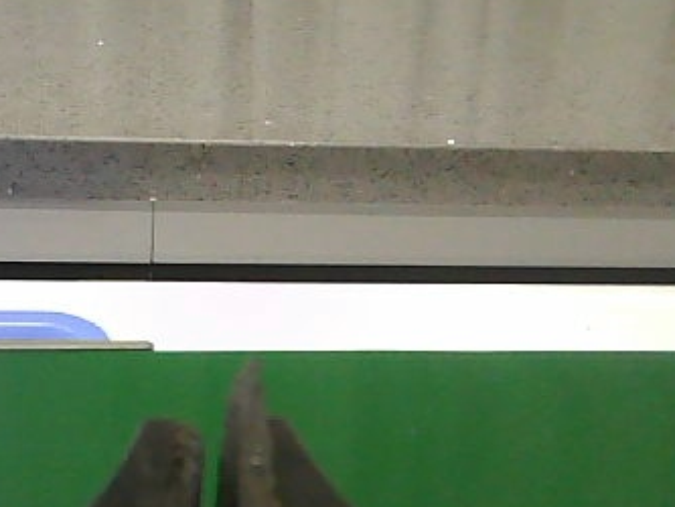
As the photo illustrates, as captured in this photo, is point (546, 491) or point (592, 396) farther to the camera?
point (592, 396)

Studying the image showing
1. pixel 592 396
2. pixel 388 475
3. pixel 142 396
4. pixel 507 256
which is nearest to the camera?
pixel 388 475

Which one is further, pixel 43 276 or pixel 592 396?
pixel 43 276

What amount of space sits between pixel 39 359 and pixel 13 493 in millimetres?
79

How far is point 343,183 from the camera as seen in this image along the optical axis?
599 millimetres

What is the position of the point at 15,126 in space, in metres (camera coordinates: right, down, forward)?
(-0.188, -0.074, 0.563)

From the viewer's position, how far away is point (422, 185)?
606 mm

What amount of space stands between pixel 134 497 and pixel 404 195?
52.3 cm

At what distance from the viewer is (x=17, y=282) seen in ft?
1.95

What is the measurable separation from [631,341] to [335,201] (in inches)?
7.41

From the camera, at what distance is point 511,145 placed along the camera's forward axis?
0.61 meters

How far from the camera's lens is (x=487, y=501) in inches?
14.22

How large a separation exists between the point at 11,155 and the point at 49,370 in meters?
0.20

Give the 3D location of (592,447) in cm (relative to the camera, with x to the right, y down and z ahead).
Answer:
(9.6, 7.4, 39.6)

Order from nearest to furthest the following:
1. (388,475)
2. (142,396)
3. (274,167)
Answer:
(388,475)
(142,396)
(274,167)

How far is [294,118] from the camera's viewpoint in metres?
0.62

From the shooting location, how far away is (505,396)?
0.42m

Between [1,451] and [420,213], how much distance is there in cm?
32.9

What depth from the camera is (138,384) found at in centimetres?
39.8

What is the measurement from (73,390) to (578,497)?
19.4cm

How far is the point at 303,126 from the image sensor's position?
0.61 metres

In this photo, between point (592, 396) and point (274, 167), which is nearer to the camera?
point (592, 396)

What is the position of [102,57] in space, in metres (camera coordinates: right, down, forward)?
(-0.167, -0.140, 0.694)
